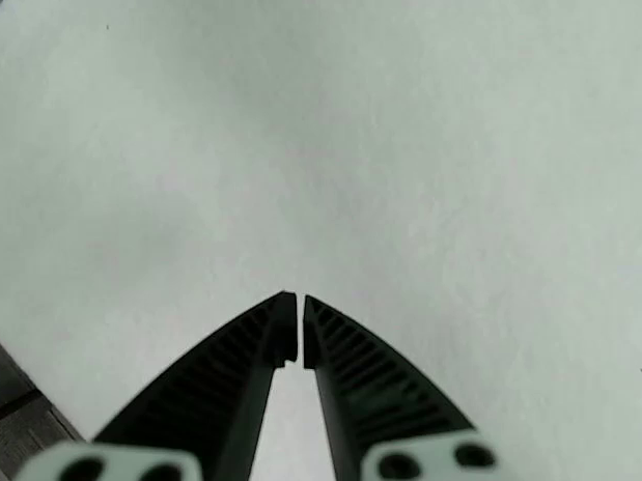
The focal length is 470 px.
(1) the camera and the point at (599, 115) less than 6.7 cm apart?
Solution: no
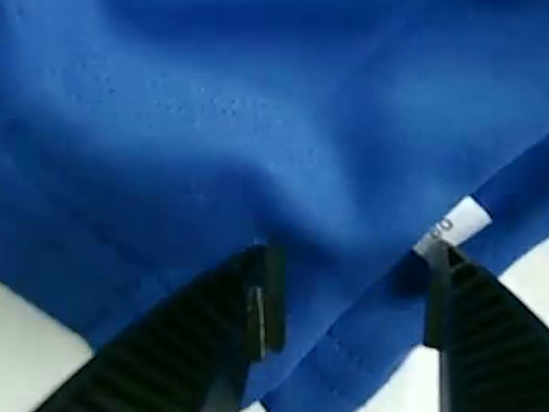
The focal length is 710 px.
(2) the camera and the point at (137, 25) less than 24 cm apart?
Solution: yes
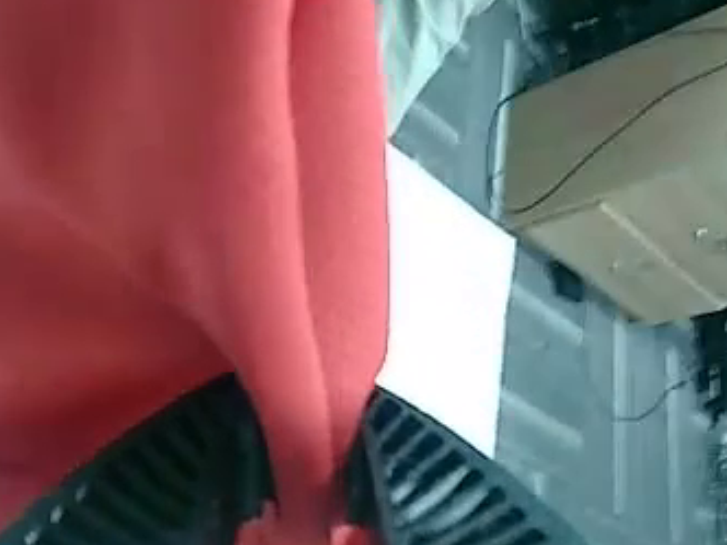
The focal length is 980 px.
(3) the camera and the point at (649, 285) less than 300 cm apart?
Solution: yes
